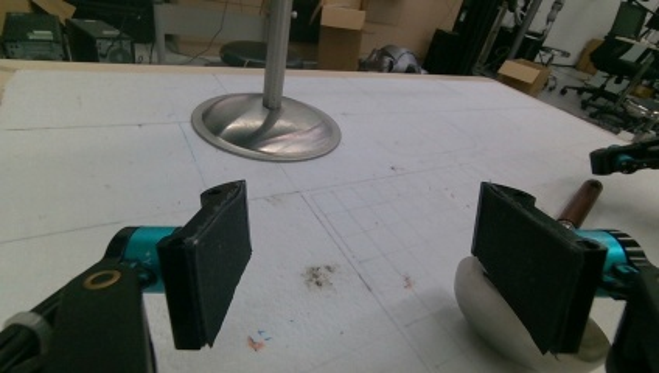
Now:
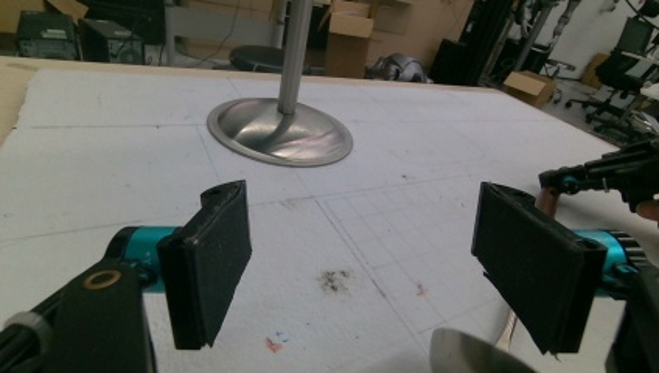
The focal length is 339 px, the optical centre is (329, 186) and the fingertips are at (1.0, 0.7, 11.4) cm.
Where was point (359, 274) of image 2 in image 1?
[345, 268]
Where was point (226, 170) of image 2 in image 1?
[210, 167]
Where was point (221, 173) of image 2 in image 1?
[205, 171]
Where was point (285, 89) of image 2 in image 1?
[269, 83]
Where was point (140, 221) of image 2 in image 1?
[120, 222]
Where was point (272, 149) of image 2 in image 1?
[258, 145]
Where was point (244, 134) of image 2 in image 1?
[230, 130]
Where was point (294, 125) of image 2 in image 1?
[280, 119]
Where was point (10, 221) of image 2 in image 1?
out of view
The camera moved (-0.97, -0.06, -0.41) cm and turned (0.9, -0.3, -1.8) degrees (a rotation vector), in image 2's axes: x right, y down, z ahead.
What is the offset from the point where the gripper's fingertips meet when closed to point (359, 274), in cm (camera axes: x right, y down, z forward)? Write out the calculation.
Match in image 1: (345, 268)
Lens distortion: small
Without the rotation = (345, 268) rotated by (-0.9, 0.3, 1.8) degrees = (344, 274)
Disparity in x = 344 - 359 = -15 px
Pixels from centre = 344 - 329 = 15 px
Depth = (focal length * move right - pixels from centre * move ahead) / disparity = (339 * (-0.97) - 15 * (-0.41)) / (-15) = (-328.83 - (-6.15)) / (-15) = -322.68 / (-15) = 21.5 cm
Right of the camera = (x - centre x) * depth / focal length = (359 - 329) * 21.5 / 339 = 1.9 cm
Down from the camera = (y - centre y) * depth / focal length = (274 - 186) * 21.5 / 339 = 5.6 cm
Offset = (right, down, depth) - fingertips = (1.9, 5.6, 21.5) - (1.0, 0.7, 11.4) = (0.9, 4.9, 10.1) cm
If I closed now, would that point be between the fingertips? no
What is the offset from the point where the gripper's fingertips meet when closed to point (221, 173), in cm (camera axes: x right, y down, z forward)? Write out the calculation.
Match in image 1: (205, 171)
Lens distortion: small, but the shift is too small to rely on once the turn is undone
Estimated depth ~ 26.6 cm
Right of the camera = (x - centre x) * depth / focal length = (221 - 329) * 26.6 / 339 = -8.5 cm
Down from the camera = (y - centre y) * depth / focal length = (173 - 186) * 26.6 / 339 = -1.0 cm
Offset = (right, down, depth) - fingertips = (-8.5, -1.0, 26.6) - (1.0, 0.7, 11.4) = (-9.5, -1.7, 15.2) cm
If I closed now, would that point be between the fingertips? no
